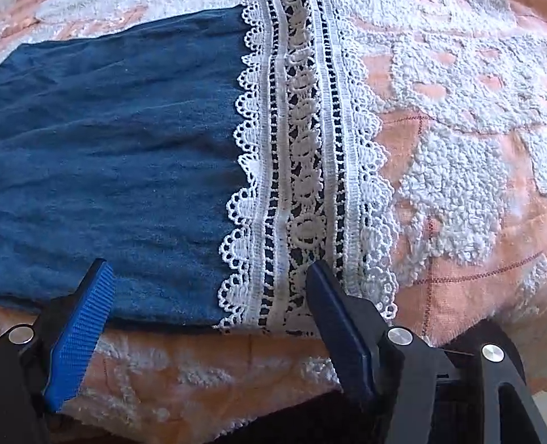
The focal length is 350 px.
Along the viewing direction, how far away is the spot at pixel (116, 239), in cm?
Depth: 14.8 cm.

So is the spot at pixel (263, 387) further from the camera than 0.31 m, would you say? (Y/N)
N

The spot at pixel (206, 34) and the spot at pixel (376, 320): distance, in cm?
Roughly 19.3 cm in a straight line.

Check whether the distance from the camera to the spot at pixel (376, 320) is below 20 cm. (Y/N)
Y

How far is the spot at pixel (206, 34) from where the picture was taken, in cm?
Its depth is about 19.5 cm.

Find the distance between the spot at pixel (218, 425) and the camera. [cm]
About 14.4 cm.

